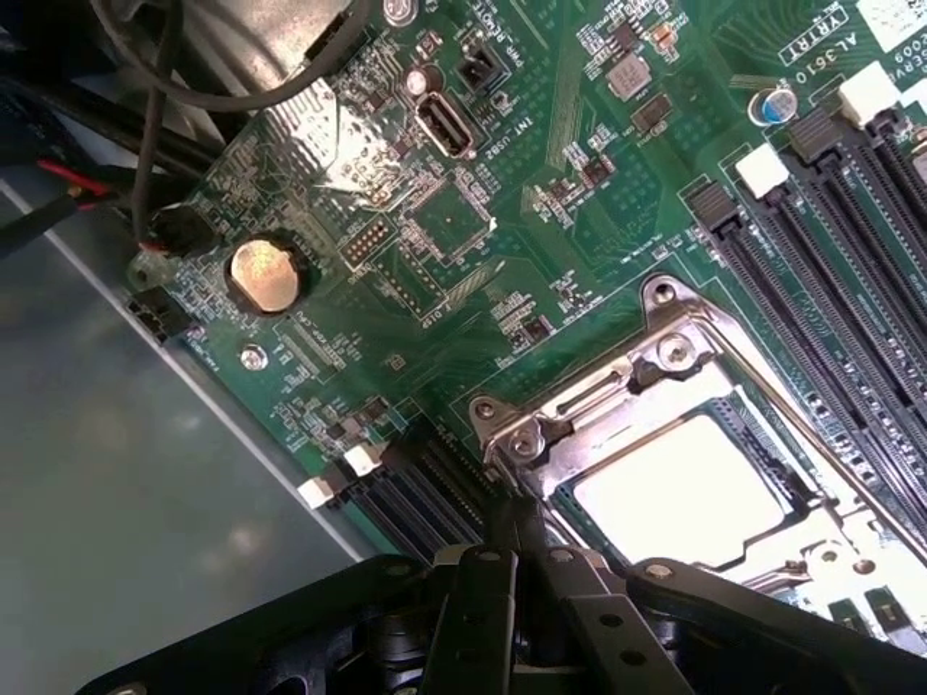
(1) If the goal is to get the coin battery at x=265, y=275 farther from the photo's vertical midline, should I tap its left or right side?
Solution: Right
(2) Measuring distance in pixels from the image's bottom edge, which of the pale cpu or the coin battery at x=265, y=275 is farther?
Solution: The coin battery
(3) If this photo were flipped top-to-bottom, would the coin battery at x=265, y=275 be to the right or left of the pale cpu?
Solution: Left
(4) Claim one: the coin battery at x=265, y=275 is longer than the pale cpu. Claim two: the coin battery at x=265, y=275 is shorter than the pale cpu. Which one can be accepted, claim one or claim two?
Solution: Claim two
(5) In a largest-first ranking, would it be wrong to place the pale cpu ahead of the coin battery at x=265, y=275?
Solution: No
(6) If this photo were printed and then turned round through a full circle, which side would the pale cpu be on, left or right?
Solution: Right
